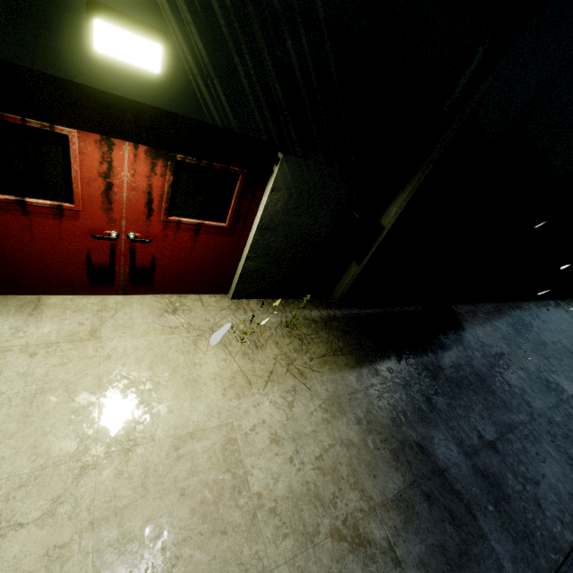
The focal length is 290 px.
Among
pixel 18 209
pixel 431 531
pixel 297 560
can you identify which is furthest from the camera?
pixel 431 531

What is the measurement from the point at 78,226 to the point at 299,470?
11.4 feet

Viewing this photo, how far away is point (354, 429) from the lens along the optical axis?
143 inches

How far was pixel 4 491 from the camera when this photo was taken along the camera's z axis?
214 cm

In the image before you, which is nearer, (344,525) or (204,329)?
(344,525)

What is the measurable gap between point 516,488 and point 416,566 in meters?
2.18

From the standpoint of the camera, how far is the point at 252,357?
3.86 metres

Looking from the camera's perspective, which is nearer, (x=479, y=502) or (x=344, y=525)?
(x=344, y=525)

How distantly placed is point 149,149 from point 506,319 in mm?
9464

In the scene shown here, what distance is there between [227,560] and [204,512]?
39cm

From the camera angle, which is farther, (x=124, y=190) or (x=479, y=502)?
(x=479, y=502)

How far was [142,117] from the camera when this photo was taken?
2.55 meters

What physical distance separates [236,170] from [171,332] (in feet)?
7.07

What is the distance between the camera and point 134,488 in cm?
243

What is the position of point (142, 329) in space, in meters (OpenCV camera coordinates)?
(-1.79, 0.53, 3.56)

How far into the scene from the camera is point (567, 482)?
4352 millimetres

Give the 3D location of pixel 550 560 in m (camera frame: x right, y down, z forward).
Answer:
(3.08, 3.19, 3.34)

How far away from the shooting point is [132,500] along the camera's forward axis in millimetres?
2369

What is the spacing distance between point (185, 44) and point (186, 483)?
3689 mm

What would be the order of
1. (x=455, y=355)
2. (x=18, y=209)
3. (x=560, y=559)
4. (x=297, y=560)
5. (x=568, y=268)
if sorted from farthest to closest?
(x=568, y=268), (x=455, y=355), (x=560, y=559), (x=18, y=209), (x=297, y=560)

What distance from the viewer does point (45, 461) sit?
2344mm

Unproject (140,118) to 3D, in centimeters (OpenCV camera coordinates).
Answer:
(-130, -149, 255)

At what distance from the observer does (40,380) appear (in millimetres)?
2748
